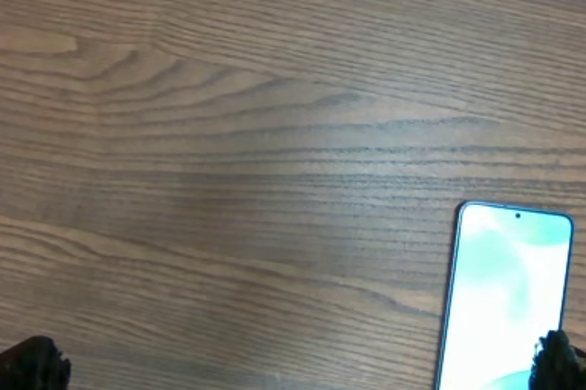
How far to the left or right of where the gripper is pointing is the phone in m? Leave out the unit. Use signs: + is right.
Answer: +0.134
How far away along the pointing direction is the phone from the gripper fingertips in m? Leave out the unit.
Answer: 0.202
